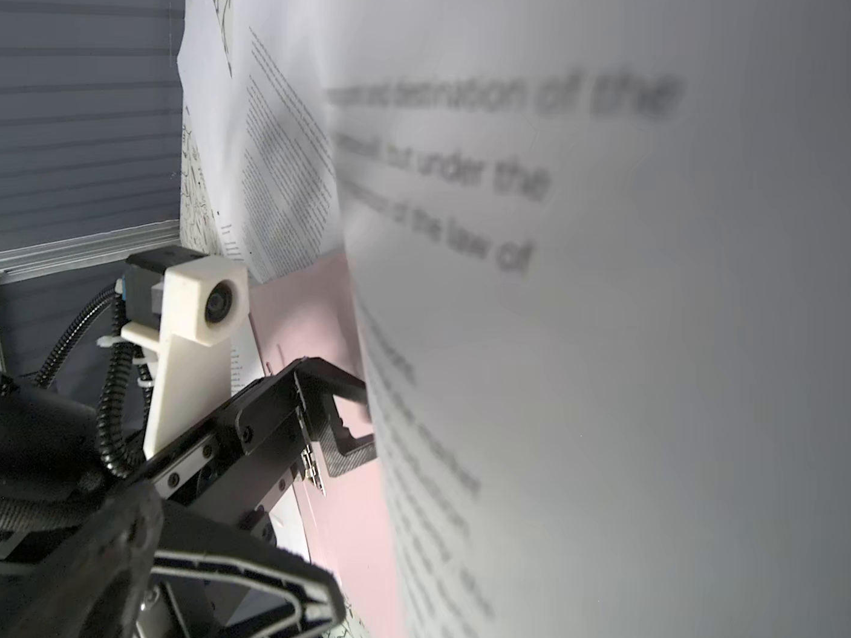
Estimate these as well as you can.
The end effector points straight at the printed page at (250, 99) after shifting 8.8cm left and 5.6cm up.
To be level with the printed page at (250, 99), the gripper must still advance 29.0cm.
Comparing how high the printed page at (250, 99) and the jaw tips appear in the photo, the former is higher.
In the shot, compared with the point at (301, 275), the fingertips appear lower.
